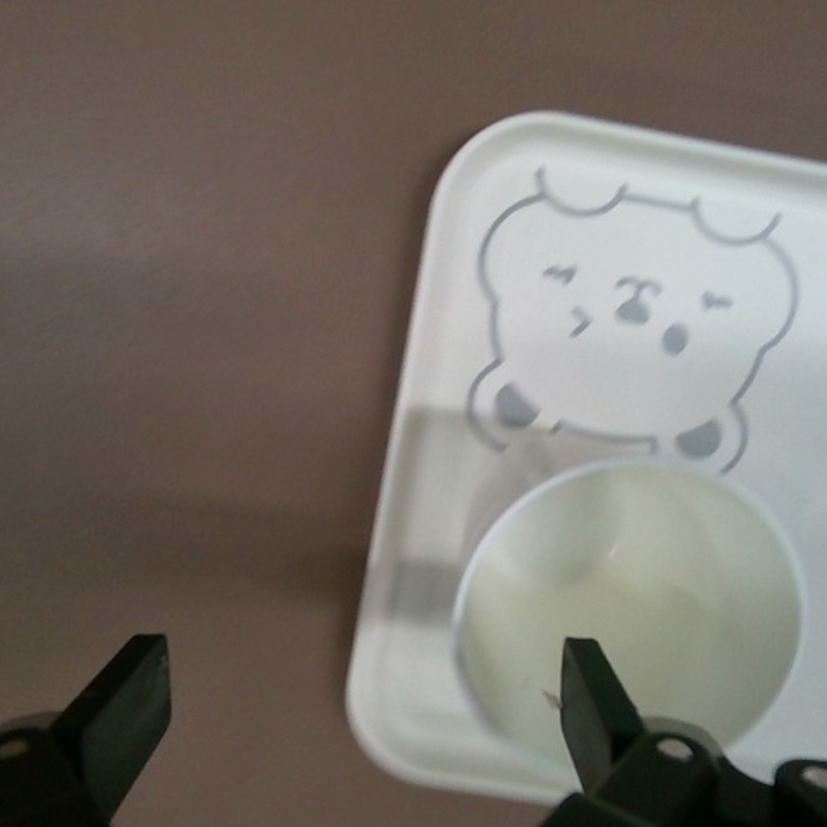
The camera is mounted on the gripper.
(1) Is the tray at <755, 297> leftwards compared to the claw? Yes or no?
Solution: No
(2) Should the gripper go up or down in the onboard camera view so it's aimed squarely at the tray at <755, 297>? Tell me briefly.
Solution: Up, as the camera sees it.
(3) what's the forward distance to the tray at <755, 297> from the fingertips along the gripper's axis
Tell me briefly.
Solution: Around 5.9cm forward.
